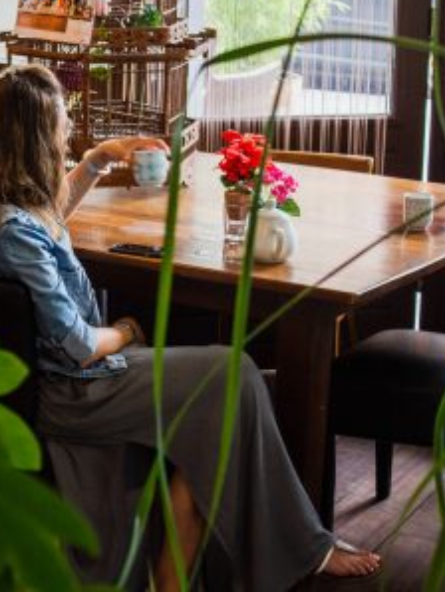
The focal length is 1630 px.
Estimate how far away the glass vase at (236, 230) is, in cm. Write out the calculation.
Opposite edges: (237, 189), (236, 264)
Actual size: about 17.2 cm
Size in the image = sqrt((237 - 236)^2 + (264 - 189)^2) = 75 px
Depth = focal length * actual size / size in the image = 1630 * 17.2 / 75 = 373.8 cm
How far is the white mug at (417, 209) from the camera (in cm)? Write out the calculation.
Opposite edges: (417, 191), (417, 232)
Actual size: about 10.0 cm
Size in the image = 232 - 191 = 41 px
Depth = focal length * actual size / size in the image = 1630 * 10.0 / 41 = 397.6 cm
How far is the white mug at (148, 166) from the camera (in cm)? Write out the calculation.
Opposite edges: (150, 149), (150, 188)
Actual size: about 9.8 cm
Size in the image = 188 - 149 = 39 px
Depth = focal length * actual size / size in the image = 1630 * 9.8 / 39 = 409.6 cm
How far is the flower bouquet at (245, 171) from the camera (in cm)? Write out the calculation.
Opposite edges: (224, 131), (297, 216)
Actual size: about 25.5 cm
Size in the image = sqrt((297 - 224)^2 + (216 - 131)^2) = 112 px
Depth = focal length * actual size / size in the image = 1630 * 25.5 / 112 = 371.1 cm
